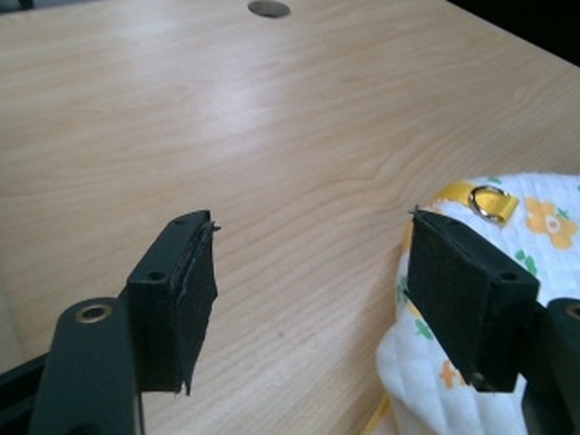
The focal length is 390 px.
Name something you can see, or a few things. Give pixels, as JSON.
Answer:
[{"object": "metal ring", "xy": [486, 196]}]

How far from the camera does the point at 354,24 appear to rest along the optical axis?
0.45 meters

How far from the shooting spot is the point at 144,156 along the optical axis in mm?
269

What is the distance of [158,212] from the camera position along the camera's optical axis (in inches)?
9.41

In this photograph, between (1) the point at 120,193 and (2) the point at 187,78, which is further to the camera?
(2) the point at 187,78

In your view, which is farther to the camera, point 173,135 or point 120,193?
point 173,135

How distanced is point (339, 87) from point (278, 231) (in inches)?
7.07

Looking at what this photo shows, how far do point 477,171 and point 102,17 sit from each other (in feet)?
1.25

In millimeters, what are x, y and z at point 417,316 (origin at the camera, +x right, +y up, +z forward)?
(47, -36, 147)

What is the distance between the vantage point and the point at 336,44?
1.359 ft

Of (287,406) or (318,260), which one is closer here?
(287,406)

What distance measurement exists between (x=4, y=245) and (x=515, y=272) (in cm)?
24.1

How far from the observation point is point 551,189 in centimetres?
22.2

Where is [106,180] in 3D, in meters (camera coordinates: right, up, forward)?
(-0.120, 0.024, 0.250)

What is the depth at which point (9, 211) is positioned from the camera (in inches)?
8.80

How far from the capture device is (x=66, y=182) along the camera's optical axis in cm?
24.4

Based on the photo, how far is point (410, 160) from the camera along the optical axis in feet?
1.01

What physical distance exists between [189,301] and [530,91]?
442 millimetres
